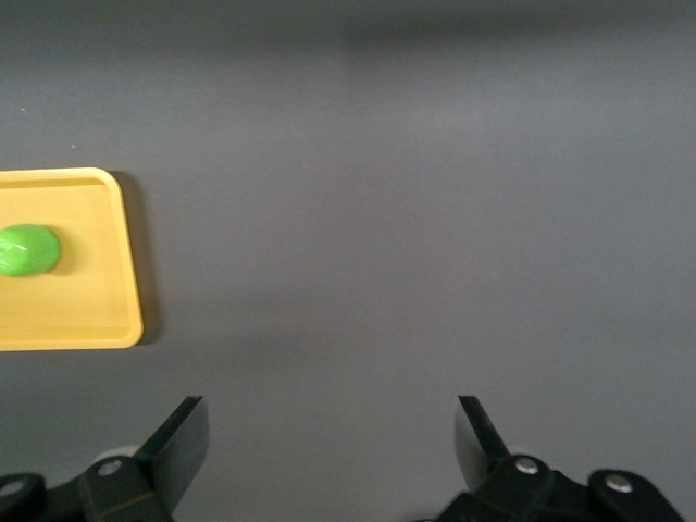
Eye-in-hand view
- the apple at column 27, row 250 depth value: 22.4 inches
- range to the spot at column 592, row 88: 21.4 inches
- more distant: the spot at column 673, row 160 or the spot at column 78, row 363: the spot at column 78, row 363
